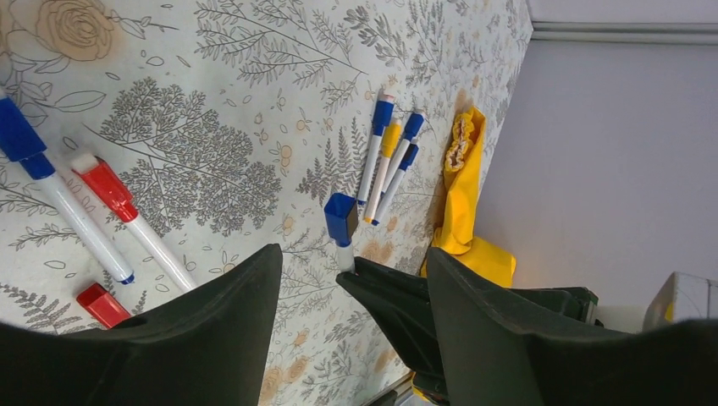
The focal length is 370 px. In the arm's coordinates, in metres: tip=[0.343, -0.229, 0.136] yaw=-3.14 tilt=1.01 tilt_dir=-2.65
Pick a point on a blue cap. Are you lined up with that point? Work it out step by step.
Blue cap: at (339, 209)
Where the gripper would land if lowered vertically: (181, 182)
Gap right in the image ≈ 0.017 m
Gap up in the image ≈ 0.007 m, ignoring height (the point only appears below the landing spot because of the viewpoint)
Image right, in the arm's axes = (cos(yaw), sin(yaw)) = (cos(-3.14), sin(-3.14)) = (-1.000, -0.002)
Image up, in the arm's axes = (-sin(yaw), cos(yaw)) = (0.002, -1.000)
Move = gap right * image right + gap up * image up = 0.017 * (-1.000, -0.002) + 0.007 * (0.002, -1.000) = (-0.017, -0.007) m
Target = tip + move = (0.343, -0.229) + (-0.017, -0.007) = (0.326, -0.236) m
Length of the move = sqrt((-0.017)^2 + (-0.007)^2) = 0.018 m
Lined up (within 0.02 m)? 0.018 < 0.02, so yes
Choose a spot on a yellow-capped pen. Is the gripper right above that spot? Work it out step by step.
Yellow-capped pen: at (389, 139)
Where the gripper would land if lowered vertically: (181, 182)
Gap right in the image ≈ 0.217 m
Gap up in the image ≈ -0.023 m, ignoring height (the point only appears above the landing spot because of the viewpoint)
Image right, in the arm's axes = (cos(yaw), sin(yaw)) = (cos(-3.14), sin(-3.14)) = (-1.000, -0.002)
Image up, in the arm's axes = (-sin(yaw), cos(yaw)) = (0.002, -1.000)
Move = gap right * image right + gap up * image up = 0.217 * (-1.000, -0.002) + (-0.023) * (0.002, -1.000) = (-0.217, 0.023) m
Target = tip + move = (0.343, -0.229) + (-0.217, 0.023) = (0.126, -0.206) m
Length of the move = sqrt((-0.217)^2 + 0.023^2) = 0.218 m
Lined up (within 0.02 m)? 0.218 >= 0.02, so no
